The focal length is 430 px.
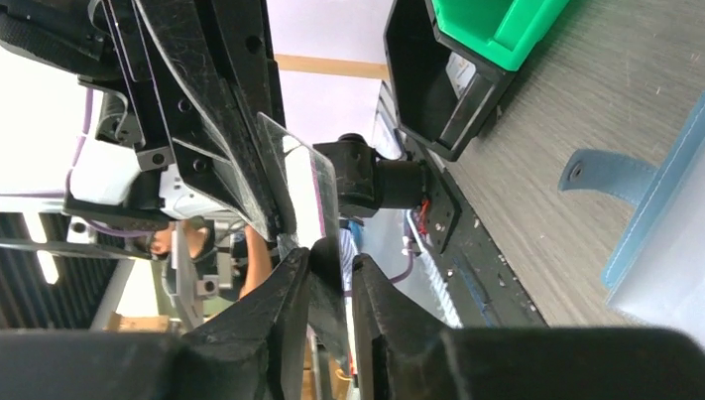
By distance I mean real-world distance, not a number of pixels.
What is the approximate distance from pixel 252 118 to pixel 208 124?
0.019m

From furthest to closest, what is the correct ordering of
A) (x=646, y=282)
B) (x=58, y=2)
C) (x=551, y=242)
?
(x=551, y=242)
(x=58, y=2)
(x=646, y=282)

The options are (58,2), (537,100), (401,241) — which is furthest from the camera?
(401,241)

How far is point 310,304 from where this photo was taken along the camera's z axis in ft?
0.482

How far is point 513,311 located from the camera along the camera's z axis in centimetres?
36.6

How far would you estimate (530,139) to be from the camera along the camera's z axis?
35.1 centimetres

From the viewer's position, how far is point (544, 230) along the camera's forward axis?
329mm

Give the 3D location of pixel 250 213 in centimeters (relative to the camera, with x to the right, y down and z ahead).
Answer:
(-4.1, 0.6, 17.0)

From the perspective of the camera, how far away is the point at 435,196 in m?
0.520

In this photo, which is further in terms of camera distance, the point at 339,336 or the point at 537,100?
the point at 537,100

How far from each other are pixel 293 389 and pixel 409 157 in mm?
522

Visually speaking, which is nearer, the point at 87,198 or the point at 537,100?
the point at 537,100

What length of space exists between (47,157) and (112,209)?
14.83 inches

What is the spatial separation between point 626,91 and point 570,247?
0.107 metres

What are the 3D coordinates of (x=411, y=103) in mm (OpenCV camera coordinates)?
(63, -104, 467)

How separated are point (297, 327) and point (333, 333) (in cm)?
2.4

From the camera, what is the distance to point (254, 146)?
0.541 feet

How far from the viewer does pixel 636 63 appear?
255 millimetres

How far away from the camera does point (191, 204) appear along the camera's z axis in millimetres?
522

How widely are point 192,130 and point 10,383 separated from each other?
0.588 ft

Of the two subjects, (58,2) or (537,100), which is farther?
(537,100)

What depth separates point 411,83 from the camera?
1.575 ft

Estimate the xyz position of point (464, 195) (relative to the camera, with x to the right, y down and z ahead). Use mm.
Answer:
(119, -5, 462)
